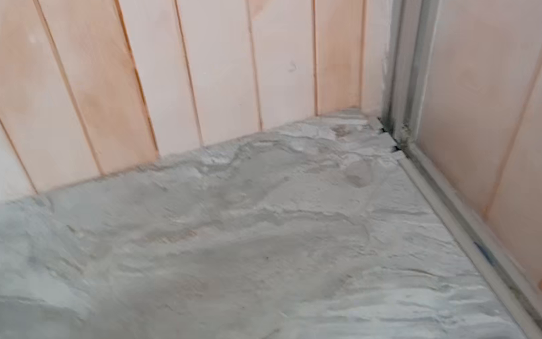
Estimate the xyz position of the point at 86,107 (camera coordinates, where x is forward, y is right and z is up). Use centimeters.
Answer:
(43.6, -18.8, 5.9)

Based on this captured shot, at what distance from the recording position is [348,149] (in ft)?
1.607

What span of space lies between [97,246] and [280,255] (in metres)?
0.174

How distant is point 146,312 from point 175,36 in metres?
0.234

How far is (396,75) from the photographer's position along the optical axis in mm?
497

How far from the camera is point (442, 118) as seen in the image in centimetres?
49.3

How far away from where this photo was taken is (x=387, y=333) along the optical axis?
0.363m

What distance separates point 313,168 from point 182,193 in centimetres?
13.8

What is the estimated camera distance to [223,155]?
0.498m

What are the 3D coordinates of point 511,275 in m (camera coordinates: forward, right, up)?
(0.440, 0.213, -0.086)

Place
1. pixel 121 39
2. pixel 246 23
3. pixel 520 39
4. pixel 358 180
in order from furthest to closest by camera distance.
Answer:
1. pixel 358 180
2. pixel 246 23
3. pixel 121 39
4. pixel 520 39

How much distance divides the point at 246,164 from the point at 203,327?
17.0 centimetres

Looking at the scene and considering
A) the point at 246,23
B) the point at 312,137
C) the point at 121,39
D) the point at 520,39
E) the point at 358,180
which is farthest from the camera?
the point at 312,137

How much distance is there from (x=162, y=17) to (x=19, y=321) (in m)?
0.279

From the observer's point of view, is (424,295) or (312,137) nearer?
(424,295)

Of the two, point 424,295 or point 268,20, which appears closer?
point 424,295

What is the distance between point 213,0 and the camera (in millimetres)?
408

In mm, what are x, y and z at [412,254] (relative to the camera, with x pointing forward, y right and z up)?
(405, 117, -65)

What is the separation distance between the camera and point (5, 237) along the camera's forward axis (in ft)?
1.447

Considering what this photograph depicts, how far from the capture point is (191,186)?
47.2cm

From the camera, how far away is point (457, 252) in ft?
1.327

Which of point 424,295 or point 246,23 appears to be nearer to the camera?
point 424,295

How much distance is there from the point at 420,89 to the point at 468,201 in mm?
120
